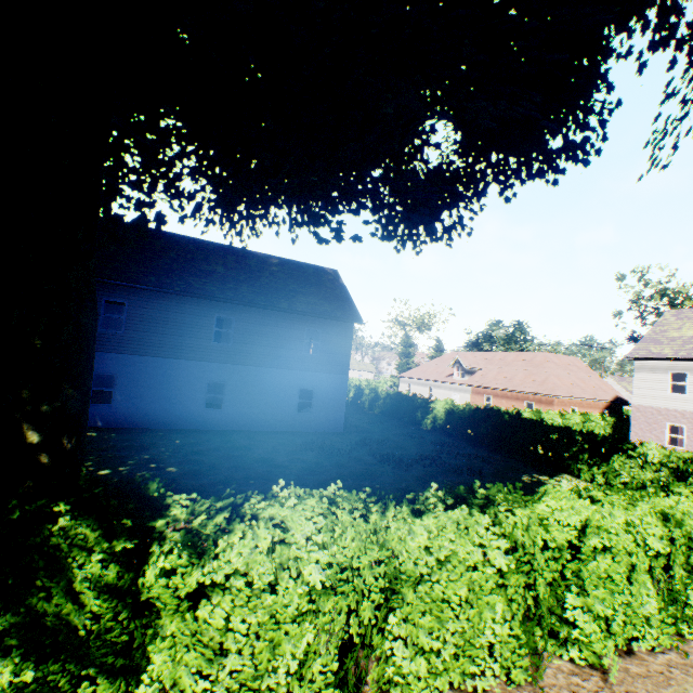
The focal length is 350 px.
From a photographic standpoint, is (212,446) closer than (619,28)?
No

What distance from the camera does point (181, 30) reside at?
1183 centimetres

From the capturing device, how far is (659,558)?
561 centimetres

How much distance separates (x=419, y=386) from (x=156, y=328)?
125ft

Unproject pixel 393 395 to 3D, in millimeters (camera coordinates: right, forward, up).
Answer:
(4095, 30125, -4283)

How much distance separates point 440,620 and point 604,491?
14.8 feet

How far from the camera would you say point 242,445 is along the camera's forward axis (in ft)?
51.4

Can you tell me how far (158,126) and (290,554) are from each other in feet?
46.9

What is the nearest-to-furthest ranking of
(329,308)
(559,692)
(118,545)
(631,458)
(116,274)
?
(118,545) < (559,692) < (631,458) < (116,274) < (329,308)

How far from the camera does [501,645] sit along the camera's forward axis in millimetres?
4727

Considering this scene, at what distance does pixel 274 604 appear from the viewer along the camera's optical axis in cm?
349

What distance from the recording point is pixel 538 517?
16.2 feet

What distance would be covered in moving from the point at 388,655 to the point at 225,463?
9838mm

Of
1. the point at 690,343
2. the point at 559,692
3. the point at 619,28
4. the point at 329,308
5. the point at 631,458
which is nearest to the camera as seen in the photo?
the point at 559,692

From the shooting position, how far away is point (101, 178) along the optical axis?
6797mm

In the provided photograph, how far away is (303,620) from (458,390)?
40.7m

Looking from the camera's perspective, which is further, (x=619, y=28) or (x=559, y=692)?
(x=619, y=28)

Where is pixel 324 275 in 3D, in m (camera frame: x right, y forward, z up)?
(-1.61, 25.14, 5.15)

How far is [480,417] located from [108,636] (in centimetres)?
2213

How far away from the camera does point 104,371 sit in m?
16.4

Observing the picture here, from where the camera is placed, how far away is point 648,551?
18.1 feet

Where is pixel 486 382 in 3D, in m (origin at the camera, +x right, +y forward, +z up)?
(15.54, 38.41, -4.02)

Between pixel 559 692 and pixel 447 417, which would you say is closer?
pixel 559 692
